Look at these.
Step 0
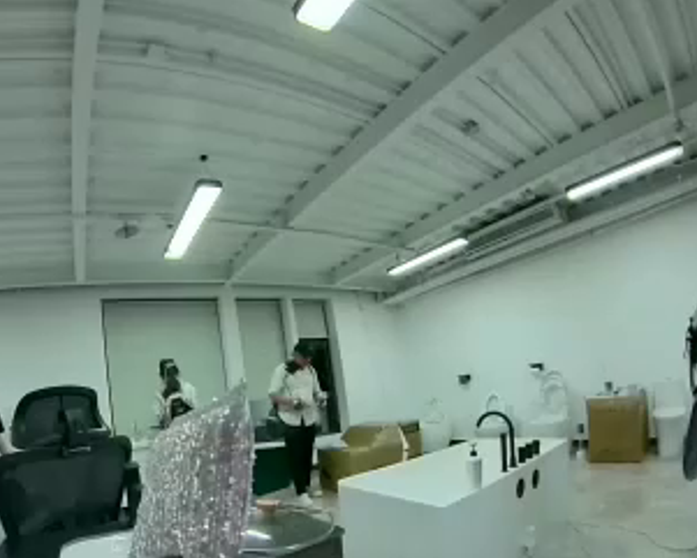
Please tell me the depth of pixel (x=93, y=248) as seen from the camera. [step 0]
308 cm
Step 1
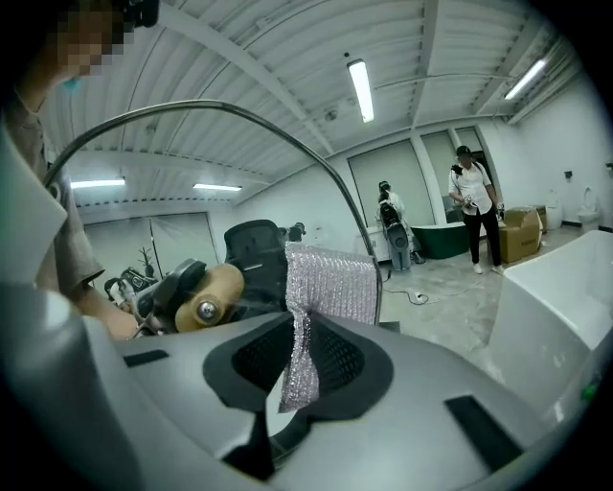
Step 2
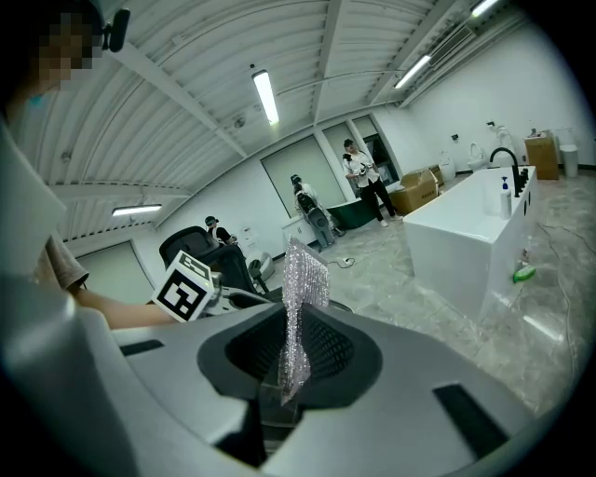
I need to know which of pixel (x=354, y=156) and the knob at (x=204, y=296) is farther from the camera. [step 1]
Pixel (x=354, y=156)
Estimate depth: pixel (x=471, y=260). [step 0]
509 cm
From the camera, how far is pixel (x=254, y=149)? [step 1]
245 cm
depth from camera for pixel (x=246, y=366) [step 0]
445 cm
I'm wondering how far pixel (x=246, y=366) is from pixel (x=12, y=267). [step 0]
318 cm
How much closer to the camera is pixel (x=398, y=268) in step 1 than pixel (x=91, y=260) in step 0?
100 cm
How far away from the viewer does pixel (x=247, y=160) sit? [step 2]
330 cm
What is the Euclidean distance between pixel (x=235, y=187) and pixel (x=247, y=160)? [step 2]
77 cm
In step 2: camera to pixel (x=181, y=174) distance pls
247 cm
